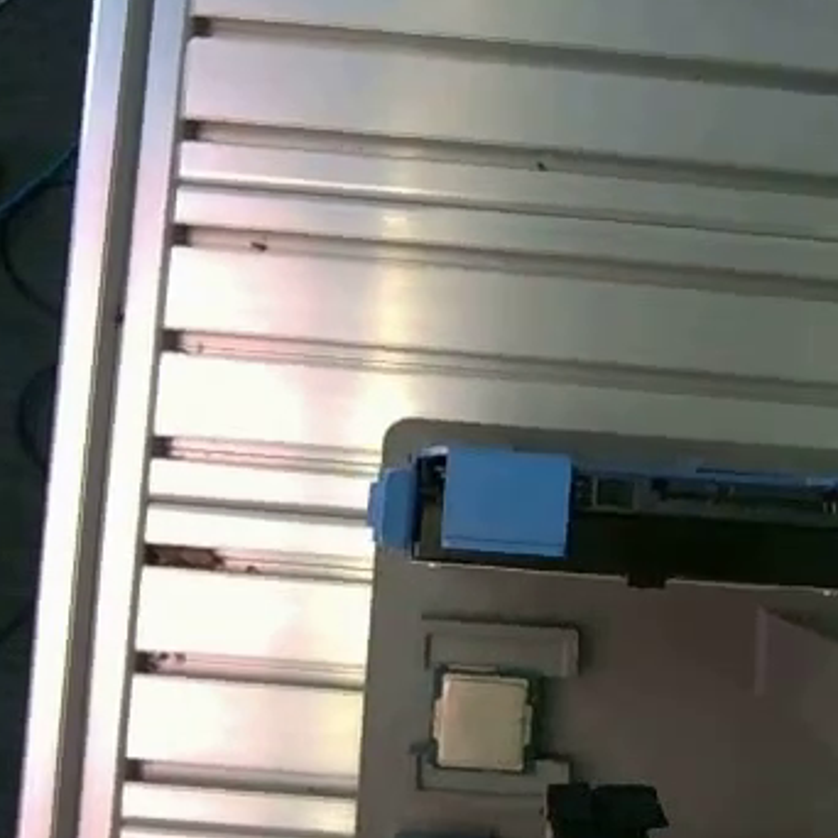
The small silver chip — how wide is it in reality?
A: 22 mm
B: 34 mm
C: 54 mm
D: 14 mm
B: 34 mm
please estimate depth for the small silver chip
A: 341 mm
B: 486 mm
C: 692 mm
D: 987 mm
A: 341 mm
